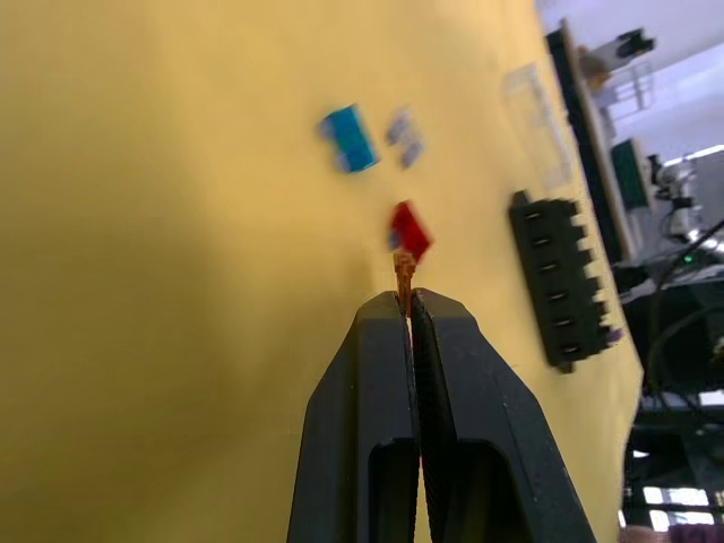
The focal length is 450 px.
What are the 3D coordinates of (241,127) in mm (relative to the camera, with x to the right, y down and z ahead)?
(-28, -33, 102)

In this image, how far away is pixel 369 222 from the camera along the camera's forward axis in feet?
0.437

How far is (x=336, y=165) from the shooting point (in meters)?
0.127

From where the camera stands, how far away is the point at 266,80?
0.368 feet

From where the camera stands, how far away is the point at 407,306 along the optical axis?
9.7 cm

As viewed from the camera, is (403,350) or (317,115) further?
(317,115)

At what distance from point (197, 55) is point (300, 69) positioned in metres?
0.035

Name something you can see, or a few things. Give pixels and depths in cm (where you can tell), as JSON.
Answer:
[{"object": "clear cover", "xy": [542, 126]}, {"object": "orange fuse", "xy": [404, 270], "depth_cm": 10.9}]

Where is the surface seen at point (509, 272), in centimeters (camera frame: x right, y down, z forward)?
(7.8, 0.2, 23.7)

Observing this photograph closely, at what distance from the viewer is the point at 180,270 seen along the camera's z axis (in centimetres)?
8.2

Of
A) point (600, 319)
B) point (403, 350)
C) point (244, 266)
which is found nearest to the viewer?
point (403, 350)

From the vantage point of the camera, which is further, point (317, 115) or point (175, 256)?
point (317, 115)

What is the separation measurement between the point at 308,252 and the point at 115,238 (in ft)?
0.145

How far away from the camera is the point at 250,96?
10.7cm

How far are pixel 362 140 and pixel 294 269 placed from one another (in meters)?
0.049

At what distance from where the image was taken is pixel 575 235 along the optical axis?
249 millimetres

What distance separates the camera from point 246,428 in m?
0.081
